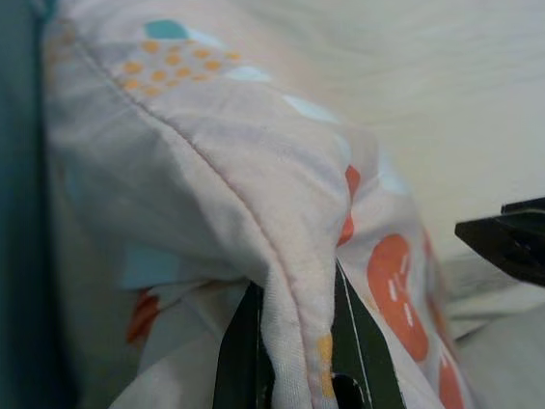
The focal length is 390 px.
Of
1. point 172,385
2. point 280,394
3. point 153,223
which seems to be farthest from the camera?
point 153,223

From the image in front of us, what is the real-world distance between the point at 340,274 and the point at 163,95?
0.084 metres

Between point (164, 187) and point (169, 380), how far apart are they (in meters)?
0.046

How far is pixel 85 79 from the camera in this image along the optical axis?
15.2 centimetres

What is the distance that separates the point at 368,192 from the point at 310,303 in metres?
0.091

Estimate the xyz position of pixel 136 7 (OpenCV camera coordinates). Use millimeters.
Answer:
(-63, -91, 177)

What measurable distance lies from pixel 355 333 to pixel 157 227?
6.6 centimetres

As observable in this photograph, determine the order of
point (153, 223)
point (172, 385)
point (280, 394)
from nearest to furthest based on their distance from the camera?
1. point (280, 394)
2. point (172, 385)
3. point (153, 223)

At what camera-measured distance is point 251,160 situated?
92 millimetres

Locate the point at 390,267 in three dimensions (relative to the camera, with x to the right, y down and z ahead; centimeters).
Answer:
(4.3, 2.3, 14.7)

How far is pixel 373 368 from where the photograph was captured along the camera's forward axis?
2.68 inches

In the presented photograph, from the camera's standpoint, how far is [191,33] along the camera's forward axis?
0.533 feet

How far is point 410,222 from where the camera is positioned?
0.543 feet

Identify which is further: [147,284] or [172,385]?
[147,284]

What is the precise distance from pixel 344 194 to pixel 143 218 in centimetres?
6.1

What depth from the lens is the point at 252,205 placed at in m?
0.080

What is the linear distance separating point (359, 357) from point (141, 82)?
11.4 cm

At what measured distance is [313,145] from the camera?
0.340 ft

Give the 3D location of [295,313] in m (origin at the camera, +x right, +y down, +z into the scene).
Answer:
(0.004, 0.019, 0.070)

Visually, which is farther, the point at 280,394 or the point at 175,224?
the point at 175,224

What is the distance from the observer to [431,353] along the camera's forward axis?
0.155m

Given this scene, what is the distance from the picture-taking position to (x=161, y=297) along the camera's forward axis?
0.125m

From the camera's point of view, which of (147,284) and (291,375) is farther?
(147,284)
